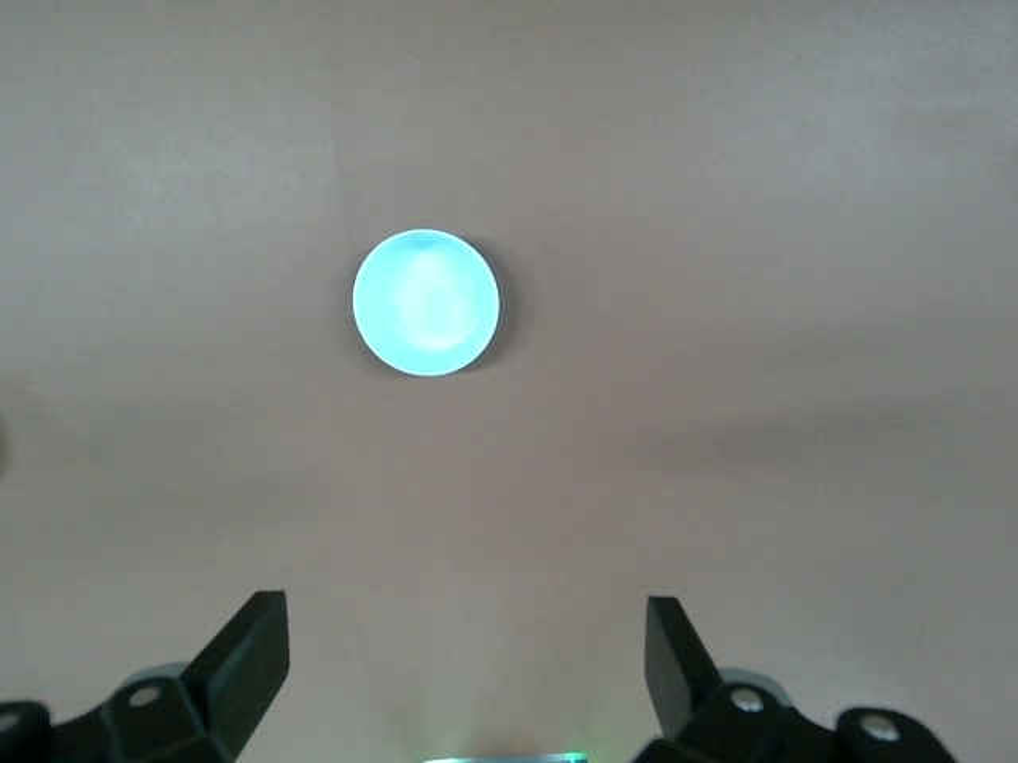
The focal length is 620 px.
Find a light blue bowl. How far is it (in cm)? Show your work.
Pixel: (425, 293)
Edge pixels: (426, 229), (426, 375)
Size in the image = 375 − 229 = 146 px
Actual size ≈ 12.3 cm
Depth = focal length × actual size / size in the image = 620 × 12.3 / 146 = 52.2 cm
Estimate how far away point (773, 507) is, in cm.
59.0
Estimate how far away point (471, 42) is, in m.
0.491
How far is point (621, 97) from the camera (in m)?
0.501
